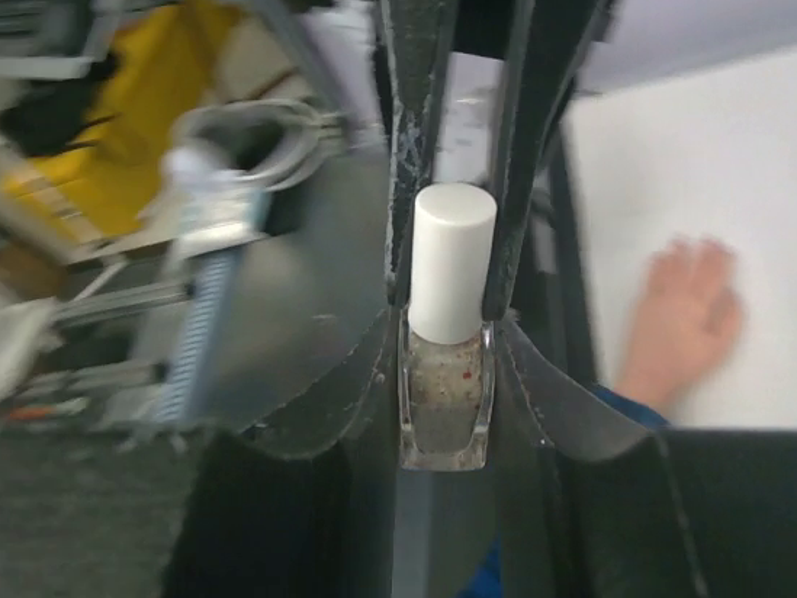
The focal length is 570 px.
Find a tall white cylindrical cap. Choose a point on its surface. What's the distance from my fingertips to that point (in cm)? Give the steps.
Where the fingertips would meet: at (447, 325), depth ≈ 14.9 cm
Tall white cylindrical cap: at (456, 214), depth ≈ 10.4 cm
Forward = object depth − fingertip depth = 10.4 − 14.9 = -4.5 cm
Right of the fingertips ≈ 0.2 cm
Down from the fingertips ≈ -2.6 cm
Straight-line distance = √(forward² + right² + down²) = √((-4.5)² + 0.2² + (-2.6)²) = 5.2 cm
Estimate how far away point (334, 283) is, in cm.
71.4
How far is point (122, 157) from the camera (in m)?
2.307
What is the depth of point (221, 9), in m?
3.077
